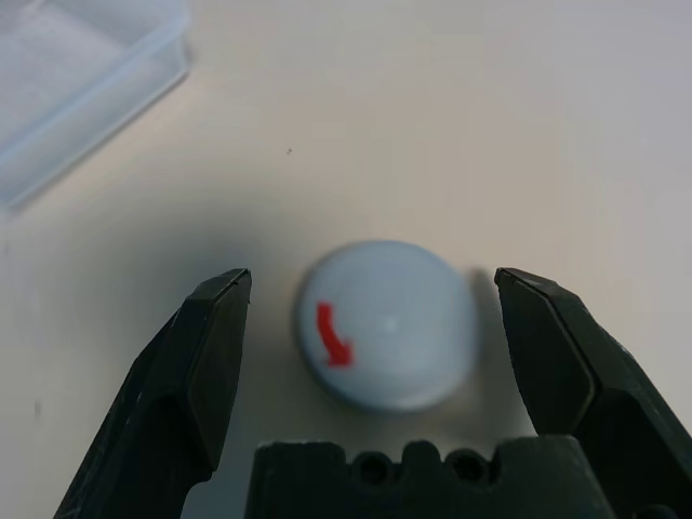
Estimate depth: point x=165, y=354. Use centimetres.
approximately 8.1 centimetres
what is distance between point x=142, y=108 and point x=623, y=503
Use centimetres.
approximately 19.4 centimetres
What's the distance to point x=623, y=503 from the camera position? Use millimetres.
approximately 72 millimetres
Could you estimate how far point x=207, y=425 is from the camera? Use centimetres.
approximately 8.2 centimetres
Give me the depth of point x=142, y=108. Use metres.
approximately 0.174 metres
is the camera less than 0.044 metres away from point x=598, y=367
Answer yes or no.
no
